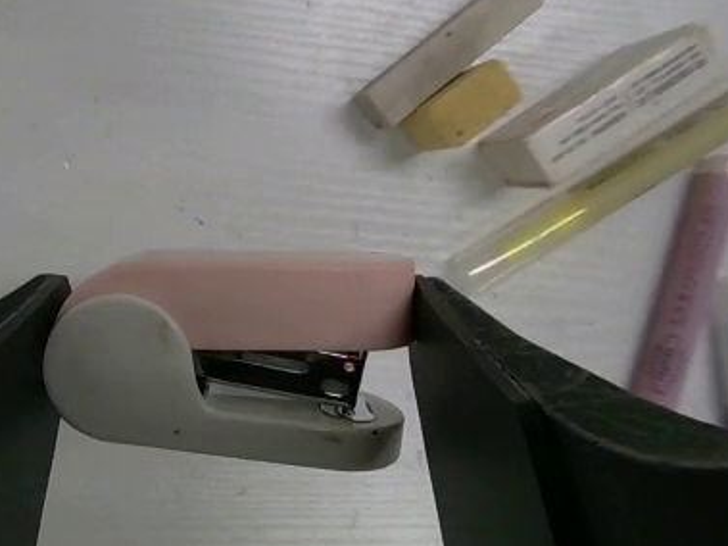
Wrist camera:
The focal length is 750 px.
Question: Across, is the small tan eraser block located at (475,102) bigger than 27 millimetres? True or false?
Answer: False.

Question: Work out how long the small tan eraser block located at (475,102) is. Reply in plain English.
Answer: around 30 millimetres

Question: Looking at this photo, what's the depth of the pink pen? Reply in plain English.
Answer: Close to 215 millimetres.

